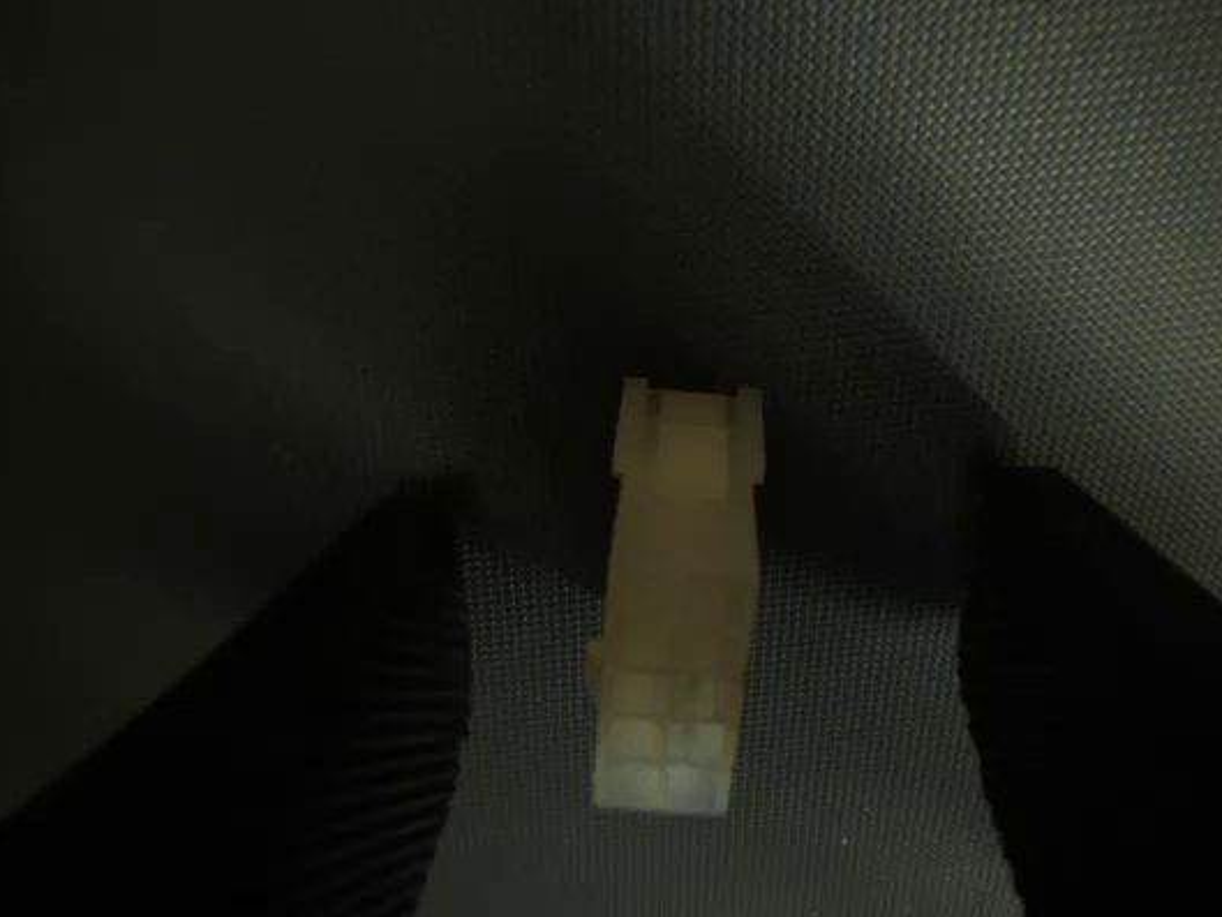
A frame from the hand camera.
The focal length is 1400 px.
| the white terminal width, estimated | 1.1 centimeters. |
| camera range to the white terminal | 10.7 centimeters. |
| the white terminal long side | 3.5 centimeters. |
